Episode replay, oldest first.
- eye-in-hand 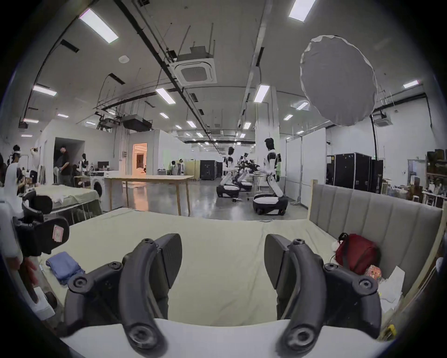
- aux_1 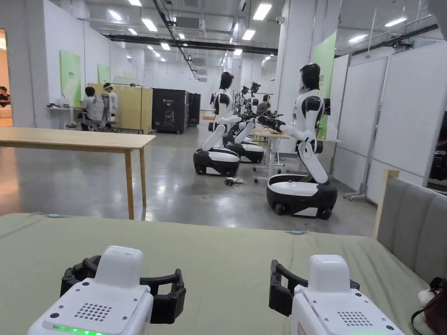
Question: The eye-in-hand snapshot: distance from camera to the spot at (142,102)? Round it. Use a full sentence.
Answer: The spot at (142,102) lies at roughly 638 centimetres from the camera.

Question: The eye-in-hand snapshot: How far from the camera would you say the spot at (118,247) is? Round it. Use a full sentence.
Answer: The spot at (118,247) appears at a camera distance of 54 centimetres.

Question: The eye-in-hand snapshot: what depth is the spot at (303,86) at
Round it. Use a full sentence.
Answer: The distance between the lens and the spot at (303,86) is 101 centimetres.

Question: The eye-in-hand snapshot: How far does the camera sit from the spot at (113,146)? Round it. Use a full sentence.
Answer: The z-distance from the camera to the spot at (113,146) is 595 centimetres.

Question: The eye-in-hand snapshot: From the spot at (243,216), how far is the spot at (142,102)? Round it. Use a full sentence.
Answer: In the real scene, the spot at (243,216) and the spot at (142,102) are separated by 871 centimetres, point to point.

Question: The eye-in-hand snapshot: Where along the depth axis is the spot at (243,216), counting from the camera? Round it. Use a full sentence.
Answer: Relative to the camera, the spot at (243,216) sits at a depth of 252 centimetres.

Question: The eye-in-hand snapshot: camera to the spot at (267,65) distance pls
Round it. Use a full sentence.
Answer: The distance from the camera to the spot at (267,65) comes out to 380 centimetres.

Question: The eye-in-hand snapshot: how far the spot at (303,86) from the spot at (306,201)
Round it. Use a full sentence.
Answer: A string stretched from the spot at (303,86) to the spot at (306,201) would measure 258 centimetres.

